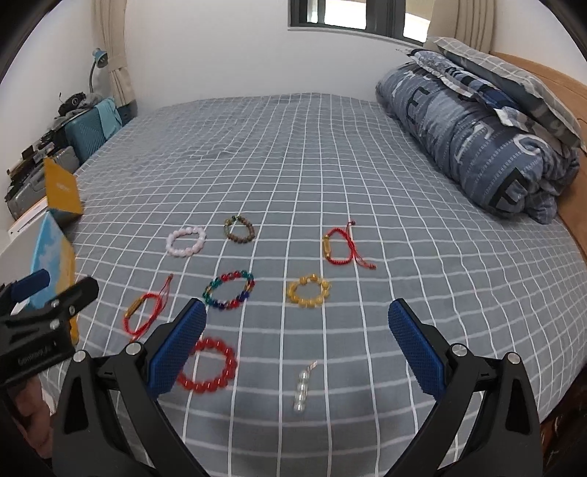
**Question:** Which is closest to the camera between the point at (482, 303) and the point at (383, 100)?
**Answer:** the point at (482, 303)

**Question:** What is the depth value of the point at (242, 57), in inches? Spell it out.
**Answer:** thirty-three inches

**Question:** how far away is the point at (148, 204) from the camera in this shot
Measure in inches. Spell it out.
**Answer:** seventeen inches

**Question:** Report the depth value at the point at (208, 105). Measure in inches. Spell it out.
**Answer:** thirty-seven inches

**Question:** depth from camera for the point at (328, 136)
Measure in inches. Spell it out.
**Answer:** twenty-nine inches

**Question:** how far apart the point at (482, 303) and the point at (242, 57)
Measure in inches. Spell it out.
**Answer:** fifty-one inches

**Question:** Distance of the point at (215, 58) from the lens, in inches? Spell it out.
**Answer:** thirty-three inches

**Question:** How far from the point at (148, 204) is the point at (328, 136), in inches? Spell it out.
**Answer:** twenty-four inches

